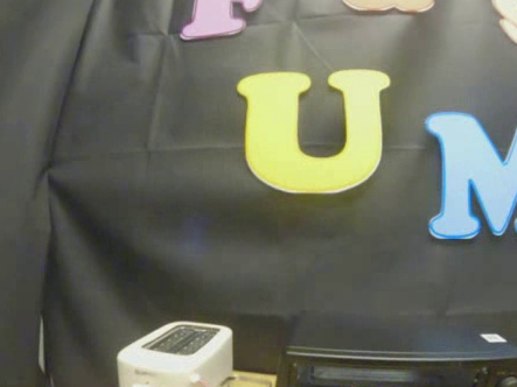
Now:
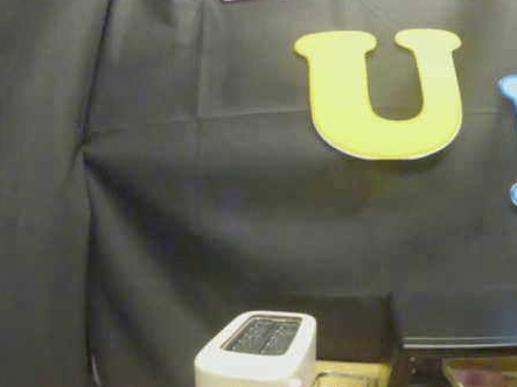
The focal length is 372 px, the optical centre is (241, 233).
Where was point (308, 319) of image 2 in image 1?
[225, 330]
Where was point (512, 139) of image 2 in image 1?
[435, 174]
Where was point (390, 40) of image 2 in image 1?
[324, 81]
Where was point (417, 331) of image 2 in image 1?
[303, 342]
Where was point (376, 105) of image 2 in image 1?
[303, 143]
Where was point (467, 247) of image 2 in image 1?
[383, 273]
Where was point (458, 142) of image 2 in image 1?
[378, 178]
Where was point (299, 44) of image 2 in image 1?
[241, 85]
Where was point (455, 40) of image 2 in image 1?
[385, 80]
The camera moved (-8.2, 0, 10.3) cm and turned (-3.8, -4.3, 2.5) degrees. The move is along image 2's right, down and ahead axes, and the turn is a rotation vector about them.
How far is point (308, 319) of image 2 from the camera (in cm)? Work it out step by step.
Same point in image 1: (225, 330)
Lens distortion: too large to triangulate
Depth ≈ 57.9 cm
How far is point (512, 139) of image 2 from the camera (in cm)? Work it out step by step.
Same point in image 1: (435, 174)
Lens distortion: too large to triangulate
Depth ≈ 60.5 cm
